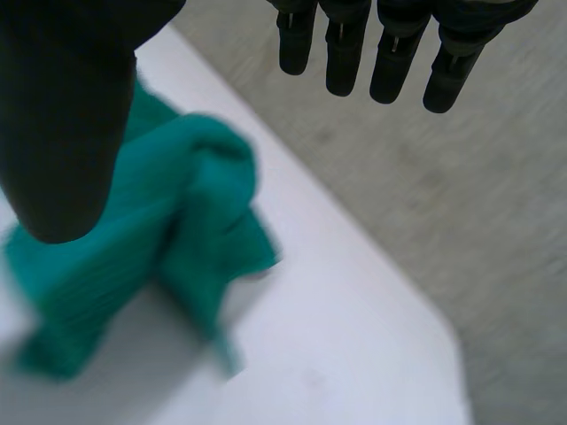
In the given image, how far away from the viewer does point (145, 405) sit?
0.698 ft

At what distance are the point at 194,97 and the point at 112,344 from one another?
0.417 meters

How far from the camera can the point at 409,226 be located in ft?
2.099

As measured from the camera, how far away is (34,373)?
187mm

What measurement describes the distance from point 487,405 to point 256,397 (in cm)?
63.9

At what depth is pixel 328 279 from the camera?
45.7 centimetres

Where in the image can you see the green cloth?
(133, 257)

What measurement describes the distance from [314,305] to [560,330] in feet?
1.610

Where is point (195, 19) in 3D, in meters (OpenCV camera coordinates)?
(-0.168, -0.376, 0.683)

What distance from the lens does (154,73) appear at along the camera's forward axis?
19.94 inches

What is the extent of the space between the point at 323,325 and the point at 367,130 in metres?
0.373

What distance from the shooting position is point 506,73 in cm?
52.2

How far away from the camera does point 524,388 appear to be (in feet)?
2.106

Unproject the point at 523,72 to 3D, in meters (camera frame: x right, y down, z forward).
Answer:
(0.361, -0.205, 0.514)

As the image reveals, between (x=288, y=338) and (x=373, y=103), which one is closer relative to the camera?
(x=288, y=338)

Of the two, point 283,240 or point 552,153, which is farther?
point 552,153

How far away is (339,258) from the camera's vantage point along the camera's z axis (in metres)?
0.521

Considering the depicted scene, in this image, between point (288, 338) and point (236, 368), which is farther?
point (288, 338)
